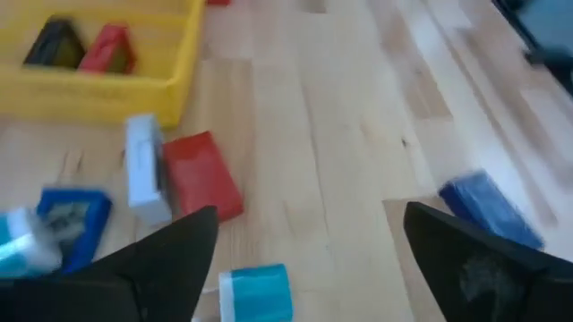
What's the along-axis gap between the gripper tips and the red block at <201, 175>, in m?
Around 0.074 m
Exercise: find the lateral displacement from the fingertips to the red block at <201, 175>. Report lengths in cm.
Left 6.5 cm
